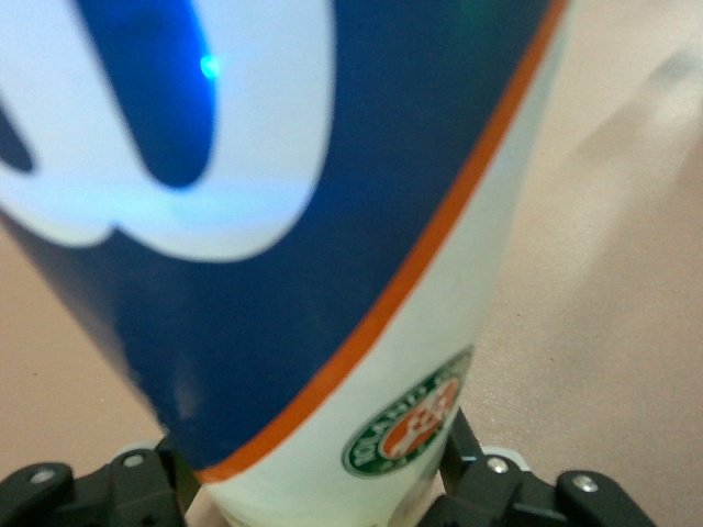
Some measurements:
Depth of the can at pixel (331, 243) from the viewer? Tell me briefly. The distance between the lens and the can at pixel (331, 243) is 71 mm.
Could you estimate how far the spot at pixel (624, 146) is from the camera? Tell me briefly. The distance between the lens and the spot at pixel (624, 146) is 367 mm.
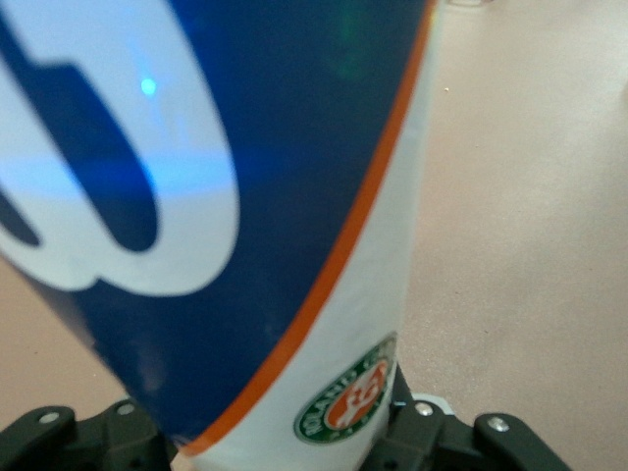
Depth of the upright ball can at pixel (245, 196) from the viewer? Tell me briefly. The distance between the lens and the upright ball can at pixel (245, 196) is 61 mm.
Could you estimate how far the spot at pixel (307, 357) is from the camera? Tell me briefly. The distance between the lens and the spot at pixel (307, 357) is 75 mm.
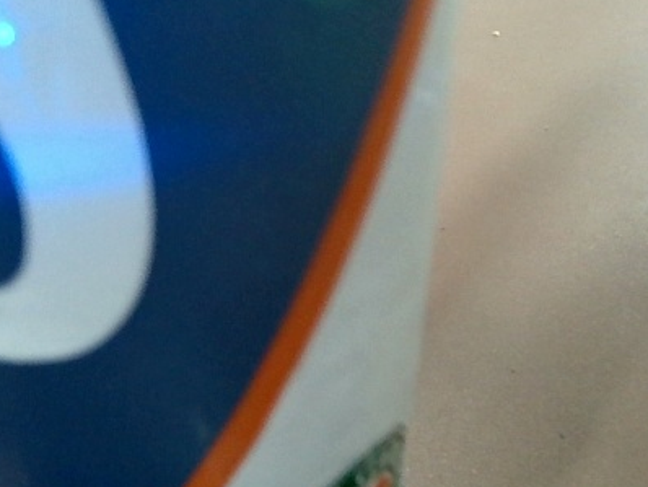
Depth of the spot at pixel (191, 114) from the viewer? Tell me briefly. The distance between the lens and the spot at pixel (191, 114) is 61 mm.
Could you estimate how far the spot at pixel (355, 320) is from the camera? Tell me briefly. The distance between the lens and the spot at pixel (355, 320) is 79 mm.
